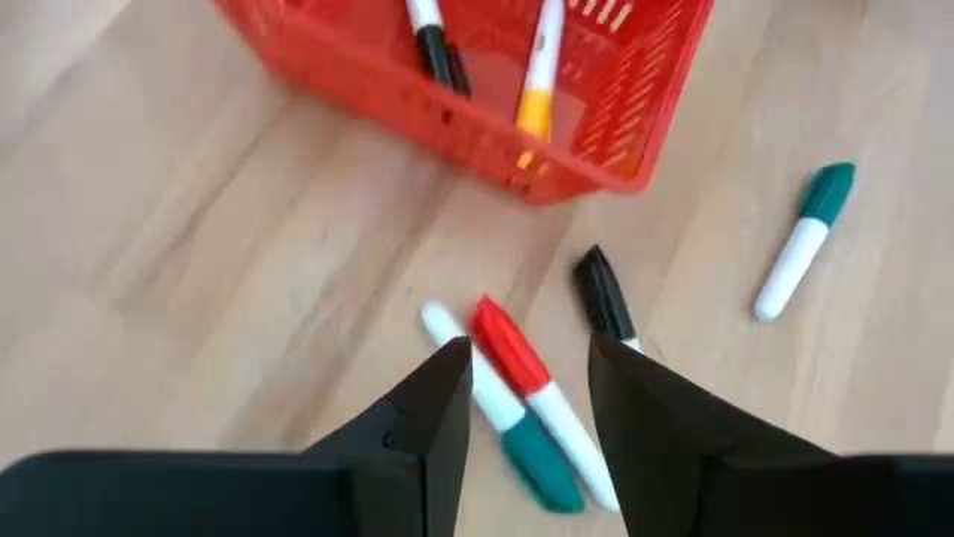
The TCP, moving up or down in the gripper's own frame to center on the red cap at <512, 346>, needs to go 3 centimeters down.
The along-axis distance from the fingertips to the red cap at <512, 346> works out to 6 centimeters.
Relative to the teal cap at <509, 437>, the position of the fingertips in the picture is higher.
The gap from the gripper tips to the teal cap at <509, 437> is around 7 centimeters.
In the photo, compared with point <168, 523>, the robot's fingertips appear higher.
